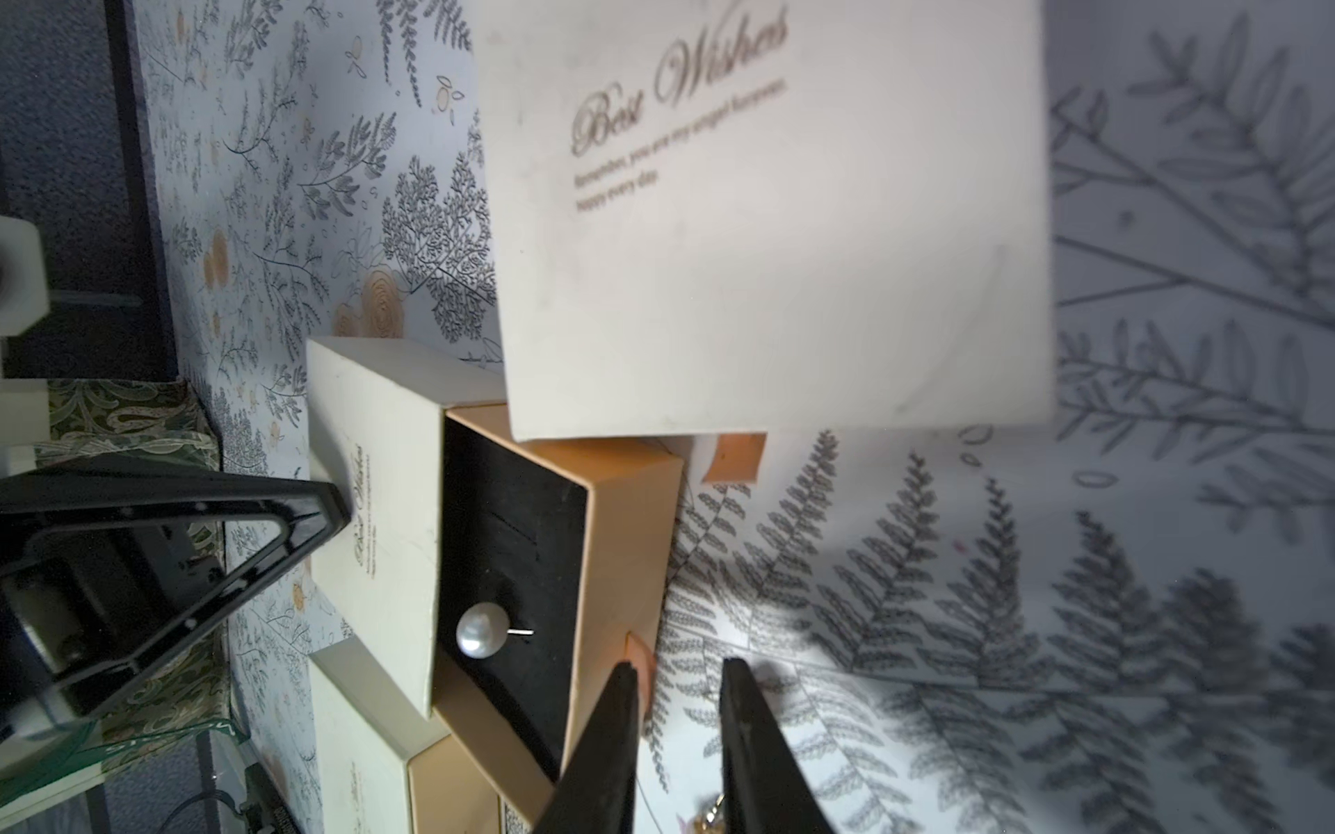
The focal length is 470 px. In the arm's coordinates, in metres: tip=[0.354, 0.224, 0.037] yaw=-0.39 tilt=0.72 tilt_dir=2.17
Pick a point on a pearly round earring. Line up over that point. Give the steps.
Pearly round earring: pixel (484, 630)
Going straight down, the gripper lands at: (732, 637)
Error right in the image ≈ -0.063 m
Error up in the image ≈ -0.007 m
Image right, in the arm's axes = (cos(yaw), sin(yaw)) = (cos(-0.39), sin(-0.39)) = (0.925, -0.380)
Image up, in the arm's axes = (-sin(yaw), cos(yaw)) = (0.380, 0.925)
Move = error right × image right + error up × image up = -0.063 × (0.925, -0.380) + (-0.007) × (0.380, 0.925) = (-0.061, 0.017) m
New position = tip + move = (0.354, 0.224) + (-0.061, 0.017) = (0.293, 0.241) m
Distance to move = √((-0.061)² + 0.017²) = 0.063 m
Lined up already (within 0.02 m)? 0.063 ≥ 0.02, so no
